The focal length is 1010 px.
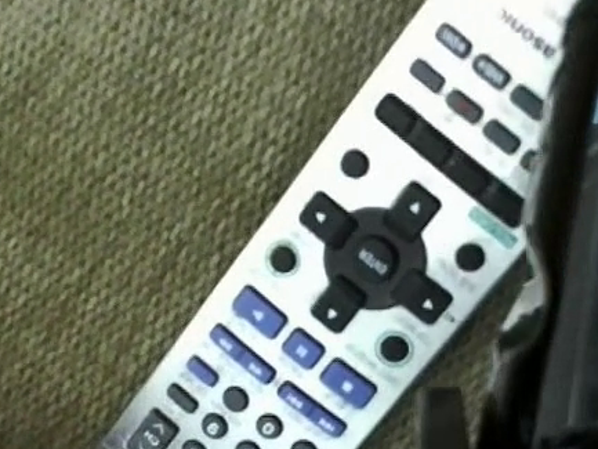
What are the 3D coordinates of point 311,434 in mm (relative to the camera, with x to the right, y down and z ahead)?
(3, 51, 241)

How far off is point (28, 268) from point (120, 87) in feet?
0.174

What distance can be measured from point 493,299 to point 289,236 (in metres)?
0.050

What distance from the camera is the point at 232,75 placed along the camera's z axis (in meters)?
0.250

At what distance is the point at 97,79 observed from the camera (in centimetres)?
25.6

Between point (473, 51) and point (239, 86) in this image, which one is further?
point (239, 86)

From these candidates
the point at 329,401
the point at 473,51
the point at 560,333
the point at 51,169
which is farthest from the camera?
the point at 51,169

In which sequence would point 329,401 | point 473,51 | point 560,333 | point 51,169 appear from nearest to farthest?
point 560,333, point 473,51, point 329,401, point 51,169

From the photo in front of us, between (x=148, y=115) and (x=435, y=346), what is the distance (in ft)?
0.296

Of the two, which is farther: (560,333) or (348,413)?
(348,413)

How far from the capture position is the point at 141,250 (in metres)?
0.258

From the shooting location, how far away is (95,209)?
0.851ft

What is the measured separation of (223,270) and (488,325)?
0.068m

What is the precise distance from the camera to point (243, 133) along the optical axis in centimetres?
25.0

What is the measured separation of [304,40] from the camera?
0.245 meters

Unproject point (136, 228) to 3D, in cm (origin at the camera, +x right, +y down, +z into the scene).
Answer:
(-4.0, 0.1, 25.8)

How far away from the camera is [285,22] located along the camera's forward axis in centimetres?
24.6

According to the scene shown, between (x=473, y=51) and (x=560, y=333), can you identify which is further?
(x=473, y=51)

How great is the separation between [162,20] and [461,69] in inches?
3.03

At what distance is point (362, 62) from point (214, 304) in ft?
0.220

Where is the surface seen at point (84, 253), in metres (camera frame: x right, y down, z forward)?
(-0.054, 0.008, 0.262)

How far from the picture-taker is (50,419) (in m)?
0.267

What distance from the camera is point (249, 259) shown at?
0.236 metres
